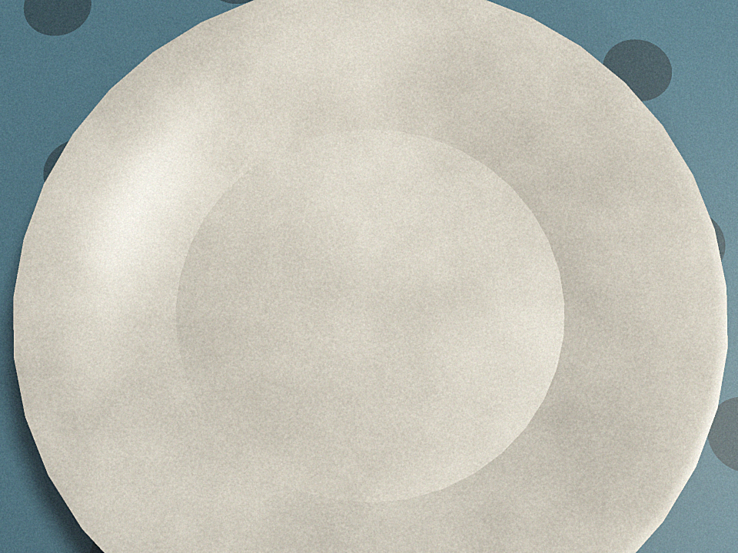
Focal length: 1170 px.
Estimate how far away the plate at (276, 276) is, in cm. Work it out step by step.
Real span ≈ 18.1 cm
Edge pixels: (17, 276), (723, 276)
Apparent span = 723 - 17 = 706 px
Depth = focal length · real span / apparent span = 1170 · 18.1 / 706 = 30.0 cm
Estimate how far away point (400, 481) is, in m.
0.297
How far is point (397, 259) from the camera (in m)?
0.316
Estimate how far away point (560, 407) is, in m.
0.301
